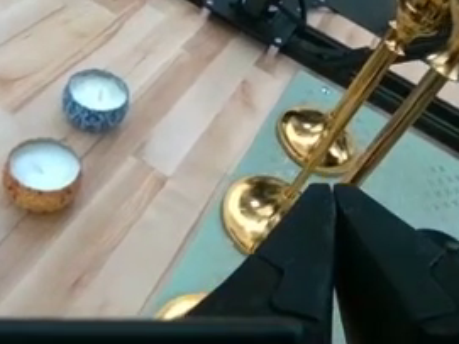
Q1. how wide the small blue tealight cup is (inches)? Digits only.
A1. 2.5

Q2. Which one is closer to the lens, the small blue tealight cup or the candle seen at [41, 170], in this image?
A2. candle

